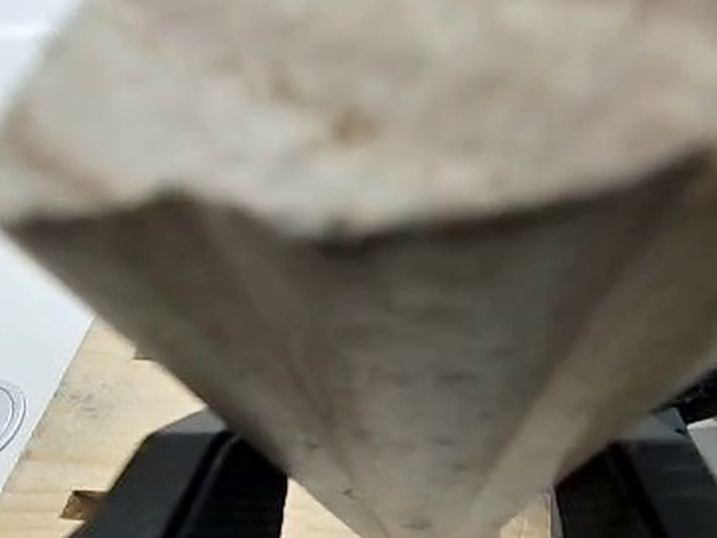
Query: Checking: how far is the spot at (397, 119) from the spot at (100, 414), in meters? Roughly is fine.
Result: 0.29
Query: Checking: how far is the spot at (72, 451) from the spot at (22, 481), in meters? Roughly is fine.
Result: 0.02
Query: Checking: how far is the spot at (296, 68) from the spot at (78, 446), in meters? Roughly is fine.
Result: 0.28
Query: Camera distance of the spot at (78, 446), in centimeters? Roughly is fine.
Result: 28
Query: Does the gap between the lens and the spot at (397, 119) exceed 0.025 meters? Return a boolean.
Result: True
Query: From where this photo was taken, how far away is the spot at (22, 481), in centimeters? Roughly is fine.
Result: 27
